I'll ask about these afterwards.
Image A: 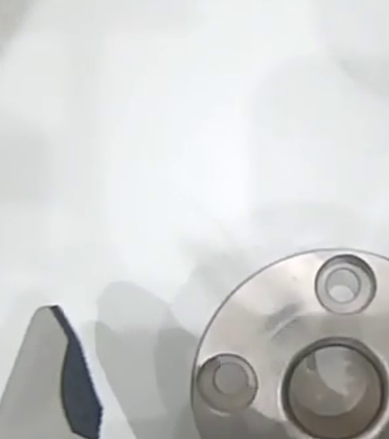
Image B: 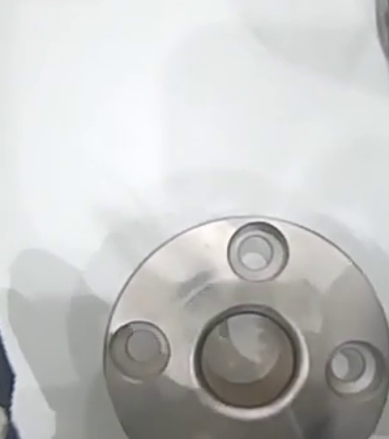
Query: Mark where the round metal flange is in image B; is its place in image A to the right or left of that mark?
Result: right
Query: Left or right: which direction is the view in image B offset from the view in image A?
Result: right
